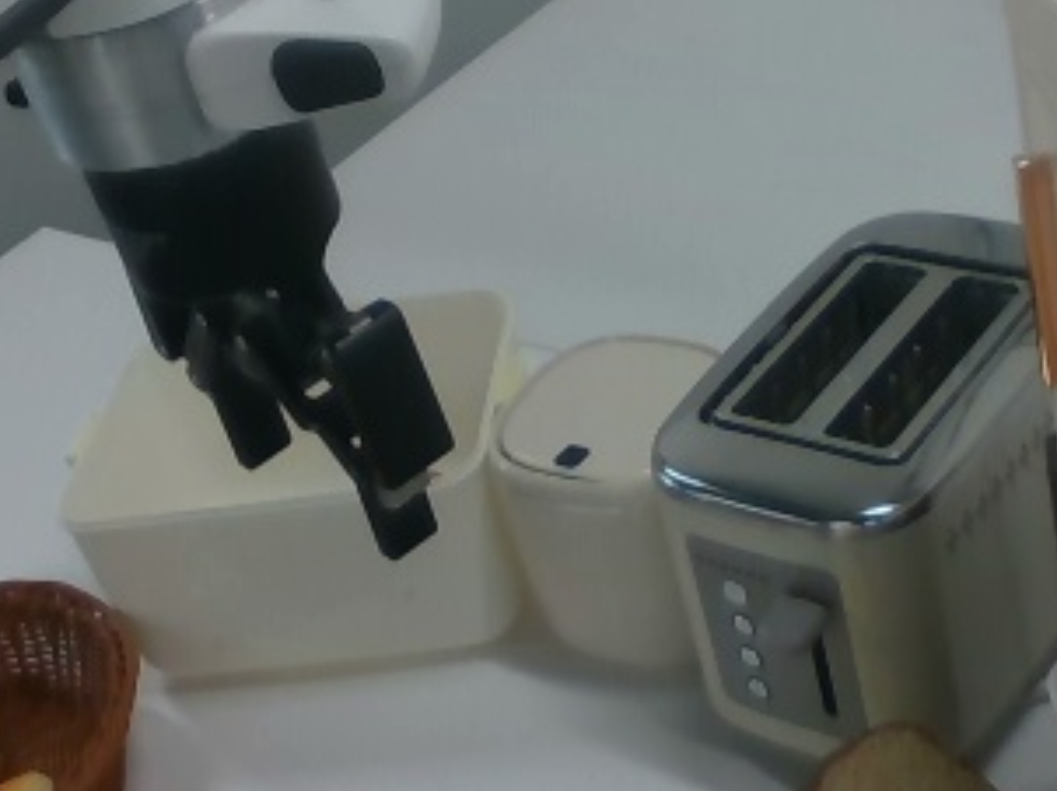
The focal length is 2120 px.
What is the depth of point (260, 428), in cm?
79.4
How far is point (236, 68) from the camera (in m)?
0.628
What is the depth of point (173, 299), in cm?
68.1
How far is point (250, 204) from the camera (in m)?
0.663
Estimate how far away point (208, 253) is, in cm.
66.7
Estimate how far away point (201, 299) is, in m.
0.677
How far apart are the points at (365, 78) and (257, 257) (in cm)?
7.5
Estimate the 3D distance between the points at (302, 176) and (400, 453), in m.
0.095
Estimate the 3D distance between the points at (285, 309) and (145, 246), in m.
0.049
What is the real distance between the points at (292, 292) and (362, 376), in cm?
3.8
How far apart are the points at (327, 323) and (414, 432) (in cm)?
5.4
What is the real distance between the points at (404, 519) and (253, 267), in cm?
10.5
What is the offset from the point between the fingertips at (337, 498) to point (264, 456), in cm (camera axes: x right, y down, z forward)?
-3.1, -1.4, 2.7
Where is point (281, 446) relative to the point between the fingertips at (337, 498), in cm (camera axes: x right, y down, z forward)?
-2.5, -1.7, 3.1
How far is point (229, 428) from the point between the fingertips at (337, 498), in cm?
5.0
